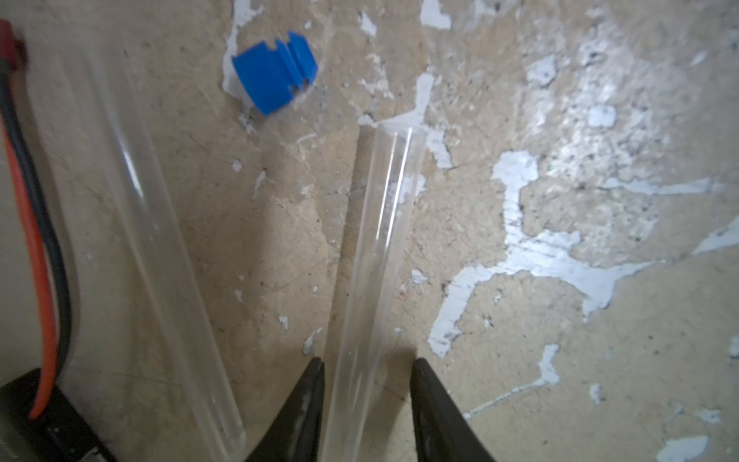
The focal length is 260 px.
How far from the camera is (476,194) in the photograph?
0.085 meters

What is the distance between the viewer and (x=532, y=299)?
0.090 meters

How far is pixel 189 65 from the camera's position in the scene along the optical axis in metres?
0.085

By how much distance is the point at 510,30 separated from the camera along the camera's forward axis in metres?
0.075

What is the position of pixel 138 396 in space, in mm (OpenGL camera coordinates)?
(-102, -70, -115)

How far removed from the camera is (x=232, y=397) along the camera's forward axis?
11.0 centimetres

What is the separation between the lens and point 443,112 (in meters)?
0.081

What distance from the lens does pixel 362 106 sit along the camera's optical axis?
8.3 centimetres

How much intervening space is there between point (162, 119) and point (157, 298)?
2.53 inches

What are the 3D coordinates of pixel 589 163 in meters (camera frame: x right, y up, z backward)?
(0.068, 0.019, -0.080)

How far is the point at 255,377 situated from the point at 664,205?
0.155 metres

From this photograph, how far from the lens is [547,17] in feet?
0.241

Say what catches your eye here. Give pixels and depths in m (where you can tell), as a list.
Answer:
- clear test tube [380,239]
- stopper [276,76]: 0.072 m

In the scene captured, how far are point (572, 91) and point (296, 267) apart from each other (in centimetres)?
10.3

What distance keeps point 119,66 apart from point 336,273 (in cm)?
9.9
